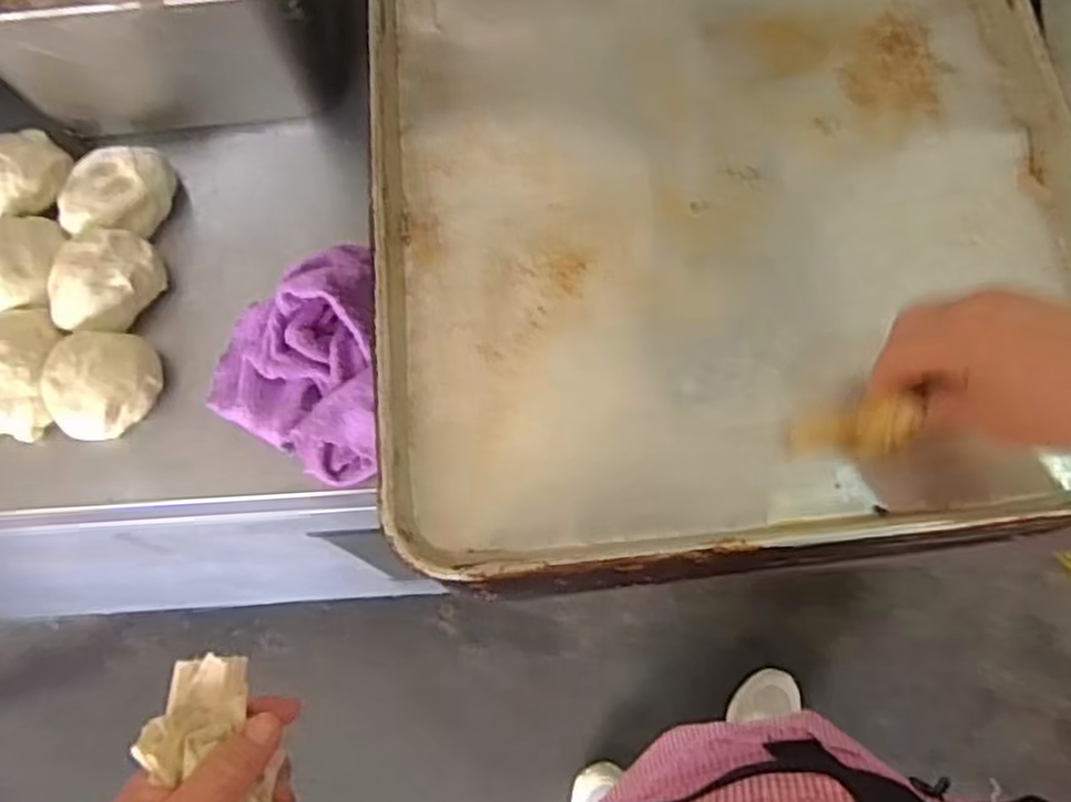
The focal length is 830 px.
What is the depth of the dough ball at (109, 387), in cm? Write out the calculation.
Edges: (39, 387), (164, 387)
Real size ≈ 8.2 cm
Apparent size = 164 - 39 = 125 px
Depth = focal length · real size / apparent size = 830 · 8.2 / 125 = 54.4 cm
